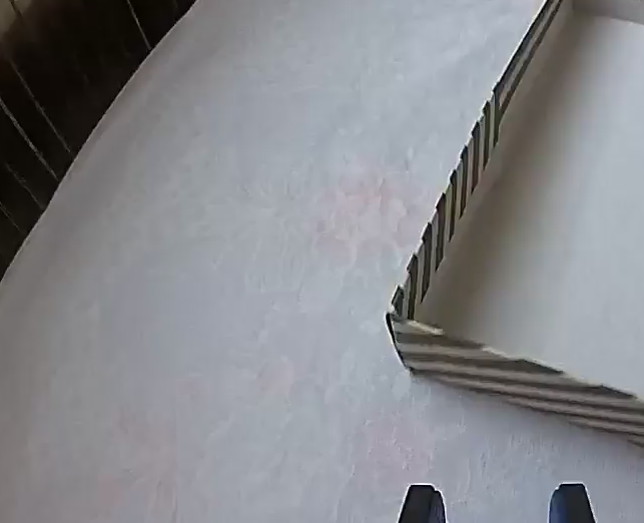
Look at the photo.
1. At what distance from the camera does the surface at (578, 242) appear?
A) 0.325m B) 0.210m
B)
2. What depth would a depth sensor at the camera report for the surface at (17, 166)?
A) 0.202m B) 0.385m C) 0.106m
B)
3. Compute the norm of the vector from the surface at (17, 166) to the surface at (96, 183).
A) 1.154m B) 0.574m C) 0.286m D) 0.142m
D)
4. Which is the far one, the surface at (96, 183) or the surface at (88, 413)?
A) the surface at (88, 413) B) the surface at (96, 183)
B)
